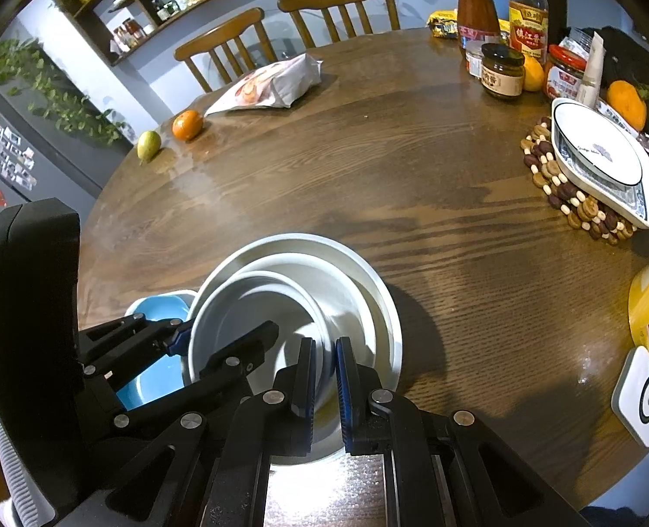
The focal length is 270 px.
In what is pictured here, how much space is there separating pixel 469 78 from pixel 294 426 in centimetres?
45.0

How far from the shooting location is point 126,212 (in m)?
0.401

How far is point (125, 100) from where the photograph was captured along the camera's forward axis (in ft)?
2.980

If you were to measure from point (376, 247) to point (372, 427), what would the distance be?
0.527ft

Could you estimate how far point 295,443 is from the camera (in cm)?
6.3

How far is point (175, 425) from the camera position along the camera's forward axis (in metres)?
0.060

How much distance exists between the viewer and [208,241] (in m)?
0.278

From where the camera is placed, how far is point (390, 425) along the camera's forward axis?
0.066 m

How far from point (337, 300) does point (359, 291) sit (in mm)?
17

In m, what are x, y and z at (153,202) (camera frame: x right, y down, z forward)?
(-0.284, -0.105, 0.372)

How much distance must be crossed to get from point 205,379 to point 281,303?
2.49 inches

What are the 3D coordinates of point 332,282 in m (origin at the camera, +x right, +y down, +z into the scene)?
(0.005, 0.011, 0.153)

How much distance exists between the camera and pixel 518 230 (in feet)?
0.590

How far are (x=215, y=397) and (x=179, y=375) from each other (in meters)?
0.148

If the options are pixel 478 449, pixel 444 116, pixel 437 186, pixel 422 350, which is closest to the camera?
pixel 478 449

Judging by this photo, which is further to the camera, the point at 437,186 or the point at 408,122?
the point at 408,122

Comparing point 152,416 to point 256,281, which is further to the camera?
point 256,281

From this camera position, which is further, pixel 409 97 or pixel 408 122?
pixel 409 97

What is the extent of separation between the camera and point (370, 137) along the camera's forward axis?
0.895 feet

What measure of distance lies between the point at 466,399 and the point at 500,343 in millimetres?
46

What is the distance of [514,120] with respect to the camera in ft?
0.752

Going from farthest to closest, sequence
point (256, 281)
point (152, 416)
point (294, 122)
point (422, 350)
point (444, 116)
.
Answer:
1. point (294, 122)
2. point (444, 116)
3. point (422, 350)
4. point (256, 281)
5. point (152, 416)

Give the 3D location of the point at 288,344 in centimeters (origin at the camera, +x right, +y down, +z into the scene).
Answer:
(-2.3, 5.1, 16.4)
